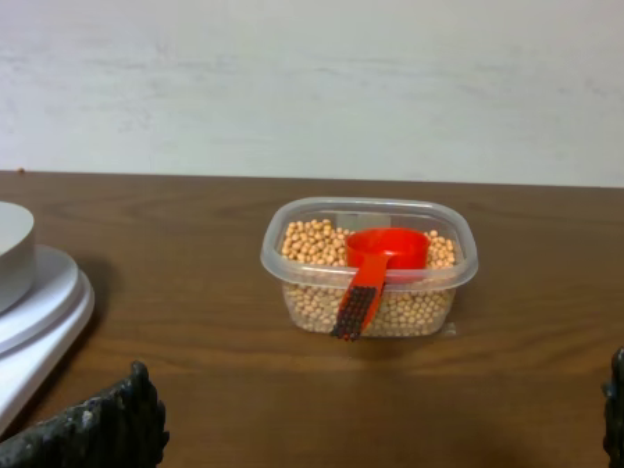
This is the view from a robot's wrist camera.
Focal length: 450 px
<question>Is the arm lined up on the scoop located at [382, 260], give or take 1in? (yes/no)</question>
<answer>no</answer>
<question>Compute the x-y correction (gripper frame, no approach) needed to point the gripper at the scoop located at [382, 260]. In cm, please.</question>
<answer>right by 0.5cm; down by 6.7cm</answer>
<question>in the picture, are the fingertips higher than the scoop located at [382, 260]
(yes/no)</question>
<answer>no</answer>
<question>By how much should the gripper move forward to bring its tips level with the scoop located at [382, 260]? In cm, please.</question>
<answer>around 20.9cm</answer>
